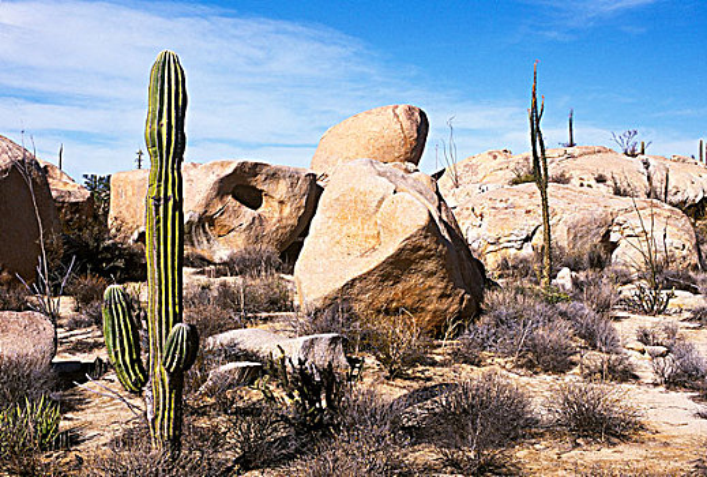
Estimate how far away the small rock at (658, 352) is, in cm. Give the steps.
Opposite edges: (644, 351), (669, 351)
True size: about 30.9 cm
Apparent size = 669 - 644 = 25 px
Focal length: about 610 px
Distance from the camera = focal length * true size / apparent size = 610 * 30.9 / 25 = 754.0 cm
